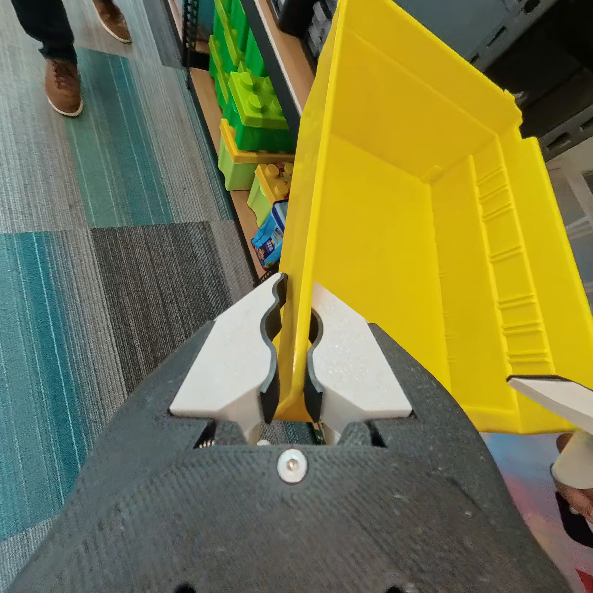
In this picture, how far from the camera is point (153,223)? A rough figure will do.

about 1.08 m

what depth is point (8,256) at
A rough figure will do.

about 0.84 m

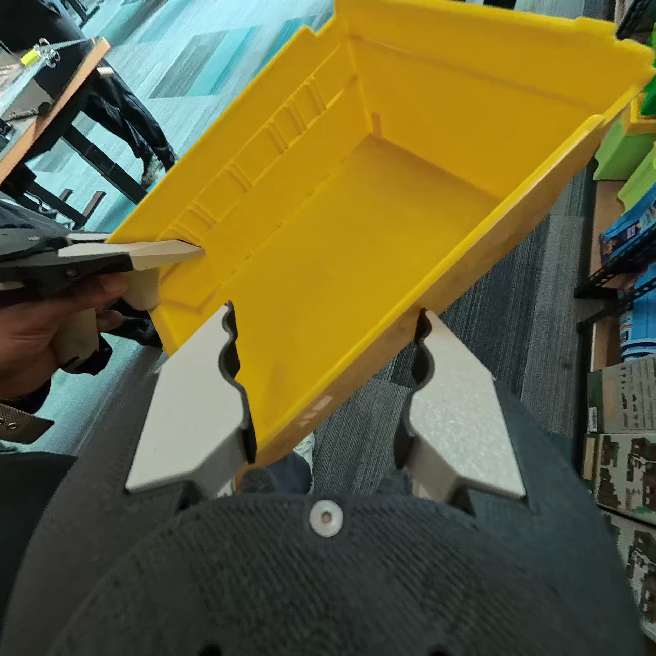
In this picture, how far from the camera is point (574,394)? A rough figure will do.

about 0.96 m

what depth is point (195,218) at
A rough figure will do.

about 0.24 m

